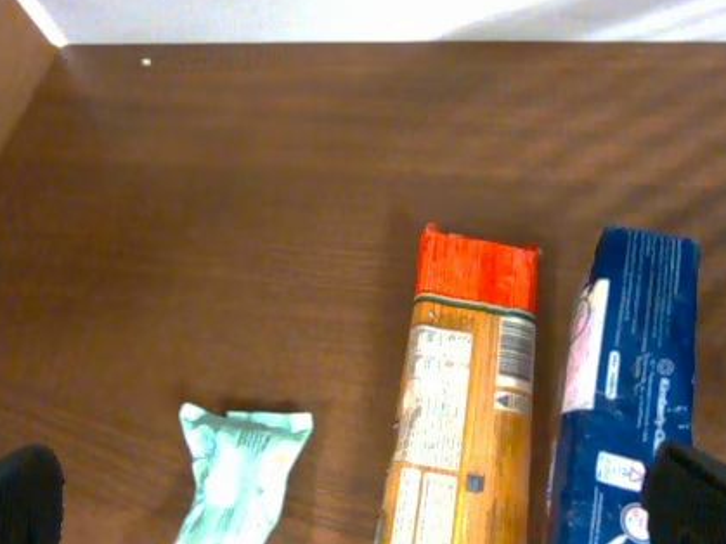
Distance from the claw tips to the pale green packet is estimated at 26.1 centimetres.
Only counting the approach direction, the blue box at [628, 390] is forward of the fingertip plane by 15.8 centimetres.
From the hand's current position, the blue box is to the right.
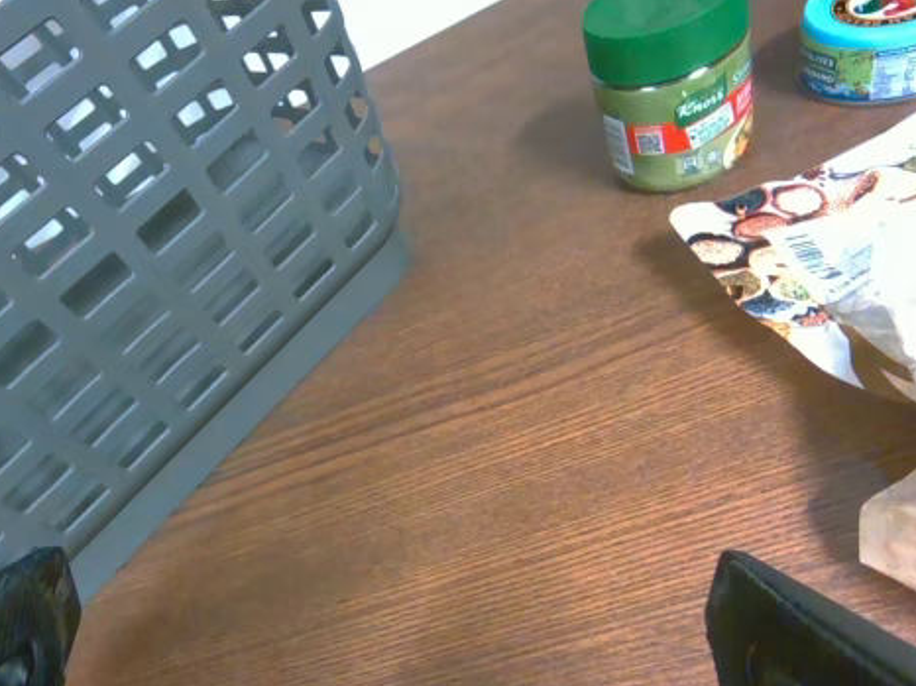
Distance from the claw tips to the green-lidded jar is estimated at 25.1 centimetres.
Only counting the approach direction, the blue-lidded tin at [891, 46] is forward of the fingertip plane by 23.3 centimetres.
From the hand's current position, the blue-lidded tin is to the right.
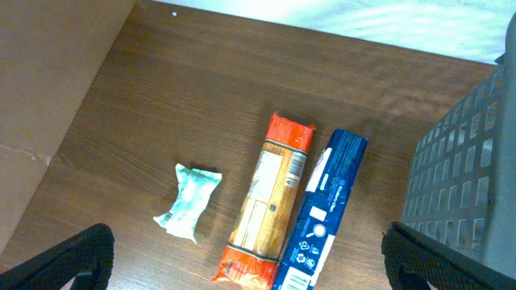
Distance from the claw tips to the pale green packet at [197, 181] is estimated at 37.0 centimetres.
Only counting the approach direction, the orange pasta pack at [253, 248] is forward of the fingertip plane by 22.4 centimetres.
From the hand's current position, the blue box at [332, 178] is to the right.
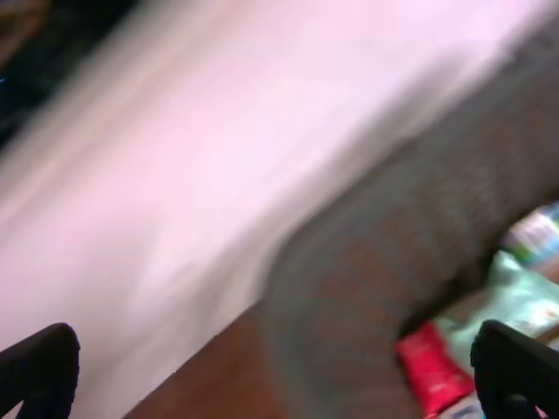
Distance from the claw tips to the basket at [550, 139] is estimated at 34.8 centimetres.
